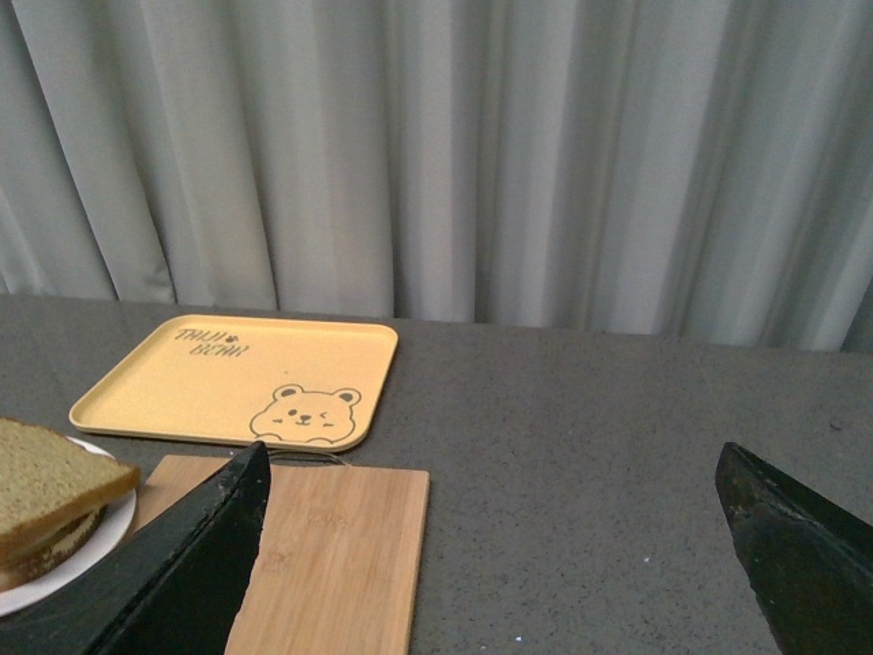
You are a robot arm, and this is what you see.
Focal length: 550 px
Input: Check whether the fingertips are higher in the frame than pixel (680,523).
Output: Yes.
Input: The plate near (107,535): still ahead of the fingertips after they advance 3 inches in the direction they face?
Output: Yes.
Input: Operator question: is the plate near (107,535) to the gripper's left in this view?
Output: Yes.
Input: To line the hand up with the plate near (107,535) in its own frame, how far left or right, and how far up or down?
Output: Left: 10.3 inches / down: 10.6 inches.
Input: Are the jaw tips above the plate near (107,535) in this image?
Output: Yes.
